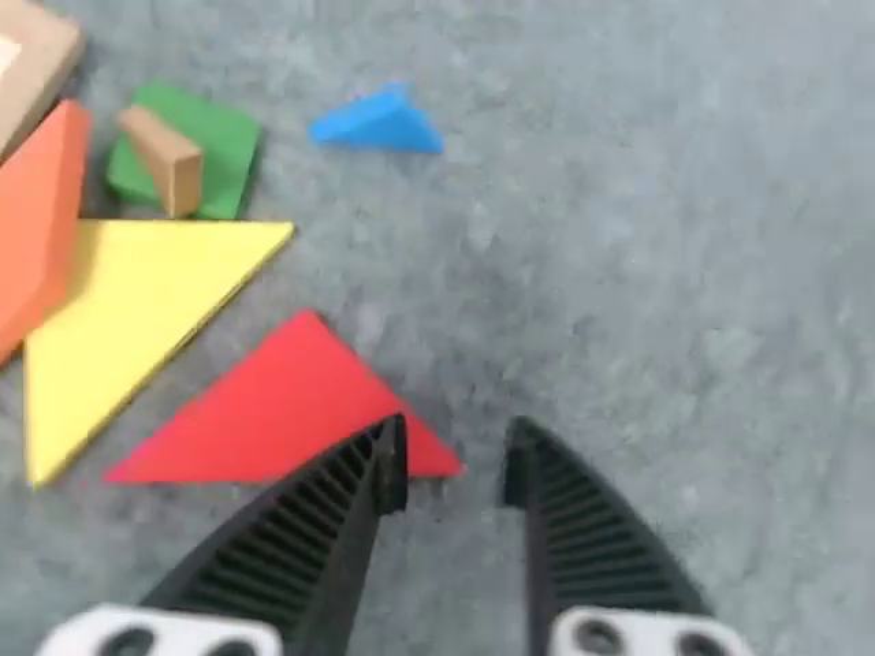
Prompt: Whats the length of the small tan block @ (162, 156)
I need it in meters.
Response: approx. 0.032 meters

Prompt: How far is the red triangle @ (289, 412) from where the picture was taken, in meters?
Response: approx. 0.174 meters

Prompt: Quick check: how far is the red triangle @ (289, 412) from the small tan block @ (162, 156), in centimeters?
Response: approx. 7.5 centimeters

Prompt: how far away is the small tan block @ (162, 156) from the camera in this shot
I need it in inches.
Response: approx. 6.3 inches

